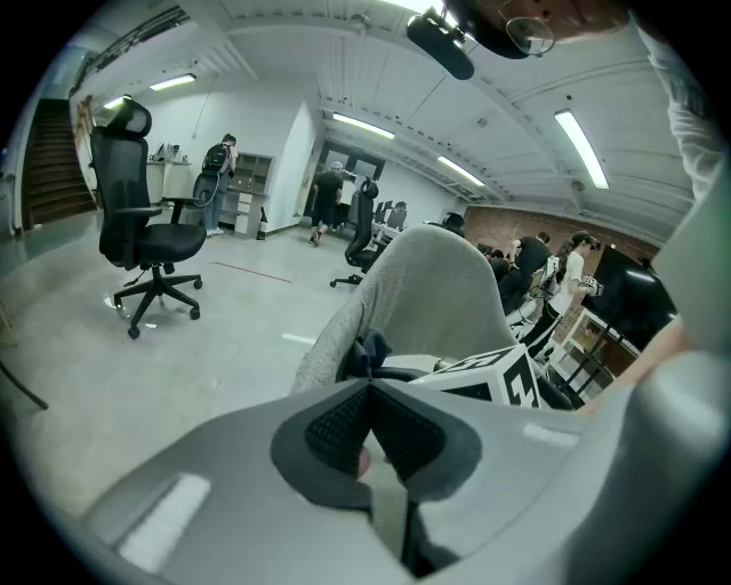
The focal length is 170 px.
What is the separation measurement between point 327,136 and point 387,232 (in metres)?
3.421

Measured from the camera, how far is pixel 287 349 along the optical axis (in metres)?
0.888

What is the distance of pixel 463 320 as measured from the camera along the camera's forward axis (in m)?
0.348

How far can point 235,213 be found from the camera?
2.246 meters

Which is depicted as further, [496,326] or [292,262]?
[292,262]

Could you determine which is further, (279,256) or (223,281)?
(279,256)

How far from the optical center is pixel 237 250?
1.752m

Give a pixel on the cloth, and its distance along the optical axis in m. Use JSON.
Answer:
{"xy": [369, 350], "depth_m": 0.210}

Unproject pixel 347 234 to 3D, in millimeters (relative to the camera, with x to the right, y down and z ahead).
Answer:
(-575, -1726, 4907)

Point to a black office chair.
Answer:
(142, 227)

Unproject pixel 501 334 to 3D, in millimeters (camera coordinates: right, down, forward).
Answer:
(306, 93, 330)

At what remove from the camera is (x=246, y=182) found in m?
2.111

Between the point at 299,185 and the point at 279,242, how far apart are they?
1889 mm

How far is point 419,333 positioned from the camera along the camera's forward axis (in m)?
0.343

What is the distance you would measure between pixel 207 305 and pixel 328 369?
125.4cm

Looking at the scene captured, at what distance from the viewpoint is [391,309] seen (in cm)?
28.8

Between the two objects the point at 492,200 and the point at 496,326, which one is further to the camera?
the point at 492,200

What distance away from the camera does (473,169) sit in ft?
9.816

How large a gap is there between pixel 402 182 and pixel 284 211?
10.006 ft
